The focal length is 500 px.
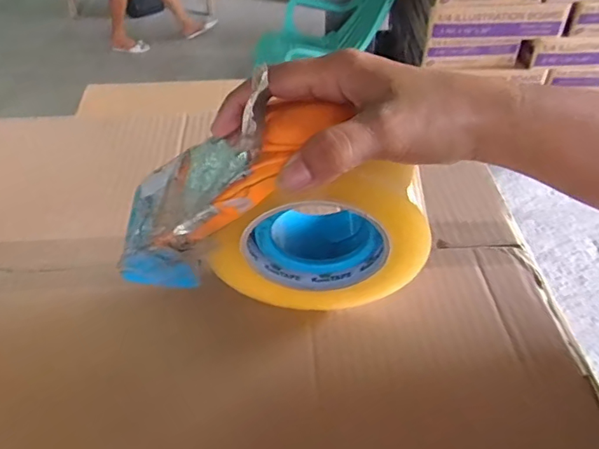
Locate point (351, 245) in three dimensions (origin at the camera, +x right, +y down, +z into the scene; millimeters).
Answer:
(32, 13, 308)

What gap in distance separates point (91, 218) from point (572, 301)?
199.5 centimetres

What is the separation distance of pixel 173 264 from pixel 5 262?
0.535 feet

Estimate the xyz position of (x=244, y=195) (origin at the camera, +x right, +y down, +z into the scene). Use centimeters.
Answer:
(-2.6, -1.4, 23.5)

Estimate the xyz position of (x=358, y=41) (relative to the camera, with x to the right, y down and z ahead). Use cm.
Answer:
(29.4, -91.4, 248.0)

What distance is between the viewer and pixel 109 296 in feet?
1.078

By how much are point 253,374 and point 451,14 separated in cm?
194.1

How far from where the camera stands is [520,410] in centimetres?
27.7

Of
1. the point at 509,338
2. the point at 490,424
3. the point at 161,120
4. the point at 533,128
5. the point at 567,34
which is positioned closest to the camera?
the point at 533,128

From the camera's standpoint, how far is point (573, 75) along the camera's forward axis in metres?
2.144

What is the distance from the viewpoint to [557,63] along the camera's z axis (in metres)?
2.048

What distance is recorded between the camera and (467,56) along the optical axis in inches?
81.03

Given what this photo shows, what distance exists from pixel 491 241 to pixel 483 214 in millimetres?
30

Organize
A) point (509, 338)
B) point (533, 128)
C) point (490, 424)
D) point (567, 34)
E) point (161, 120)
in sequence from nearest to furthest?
point (533, 128), point (490, 424), point (509, 338), point (161, 120), point (567, 34)

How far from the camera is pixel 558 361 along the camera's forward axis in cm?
29.0

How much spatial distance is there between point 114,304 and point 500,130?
0.252 meters

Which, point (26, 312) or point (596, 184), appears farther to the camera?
point (26, 312)

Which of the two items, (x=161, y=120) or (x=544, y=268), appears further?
(x=544, y=268)

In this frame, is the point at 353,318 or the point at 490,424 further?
the point at 353,318

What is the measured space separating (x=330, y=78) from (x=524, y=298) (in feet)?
0.641

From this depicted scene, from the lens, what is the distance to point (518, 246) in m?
0.354

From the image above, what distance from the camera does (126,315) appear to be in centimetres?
31.8

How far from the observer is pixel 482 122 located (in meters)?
0.227
